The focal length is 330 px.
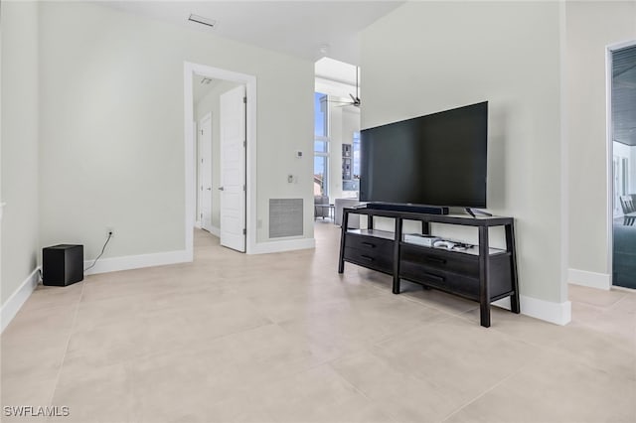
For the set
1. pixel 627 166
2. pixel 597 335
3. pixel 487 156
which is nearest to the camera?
pixel 597 335

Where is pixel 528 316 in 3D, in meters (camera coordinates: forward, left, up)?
(2.30, -1.48, -0.74)

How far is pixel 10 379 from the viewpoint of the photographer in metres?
1.46

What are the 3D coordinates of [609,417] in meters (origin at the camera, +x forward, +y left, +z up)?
(1.24, -1.11, -0.78)

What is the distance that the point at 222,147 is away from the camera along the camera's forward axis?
521 centimetres

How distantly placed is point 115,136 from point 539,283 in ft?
13.7

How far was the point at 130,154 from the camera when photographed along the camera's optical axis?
3666 mm

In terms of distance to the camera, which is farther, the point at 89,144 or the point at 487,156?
the point at 89,144

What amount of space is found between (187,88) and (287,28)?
56.2 inches

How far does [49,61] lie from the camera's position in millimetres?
3223

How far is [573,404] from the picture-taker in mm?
1317

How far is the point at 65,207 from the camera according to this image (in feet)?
11.0

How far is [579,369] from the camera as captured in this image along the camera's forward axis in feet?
5.18

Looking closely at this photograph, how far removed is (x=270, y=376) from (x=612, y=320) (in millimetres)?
2337

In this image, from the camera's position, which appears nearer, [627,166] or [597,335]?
[597,335]

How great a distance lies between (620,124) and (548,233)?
5.80 ft

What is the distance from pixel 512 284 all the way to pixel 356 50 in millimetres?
3682

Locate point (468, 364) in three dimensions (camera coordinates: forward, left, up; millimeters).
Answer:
(1622, -746, -760)

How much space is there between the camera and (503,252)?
7.50 ft

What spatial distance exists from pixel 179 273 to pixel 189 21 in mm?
2883

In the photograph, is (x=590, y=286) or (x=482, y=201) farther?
(x=590, y=286)

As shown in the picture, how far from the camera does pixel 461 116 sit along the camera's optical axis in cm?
247

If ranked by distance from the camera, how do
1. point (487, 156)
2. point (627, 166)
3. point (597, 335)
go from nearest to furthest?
1. point (597, 335)
2. point (487, 156)
3. point (627, 166)
